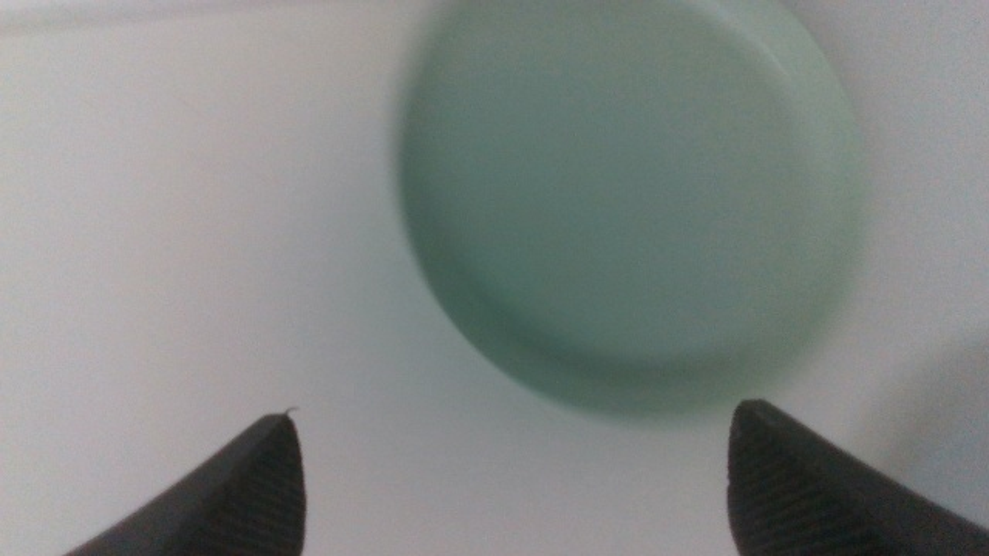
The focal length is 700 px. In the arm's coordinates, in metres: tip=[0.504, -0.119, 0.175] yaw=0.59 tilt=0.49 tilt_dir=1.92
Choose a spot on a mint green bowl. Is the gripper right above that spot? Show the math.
Mint green bowl: at (626, 192)
Where the gripper would land: (460, 404)
Error right in the image ~ 0.071 m
Error up in the image ~ 0.084 m
Image right, in the arm's axes = (cos(yaw), sin(yaw)) = (cos(0.59), sin(0.59)) = (0.831, 0.556)
Image up, in the arm's axes = (-sin(yaw), cos(yaw)) = (-0.556, 0.831)
Move = error right * image right + error up * image up = 0.071 * (0.831, 0.556) + 0.084 * (-0.556, 0.831) = (0.012, 0.109) m
Target = tip + move = (0.504, -0.119) + (0.012, 0.109) = (0.516, -0.010) m
Length of the move = sqrt(0.012**2 + 0.109**2) = 0.110 m
Lined up (within 0.02 m)? 0.110 >= 0.02, so no
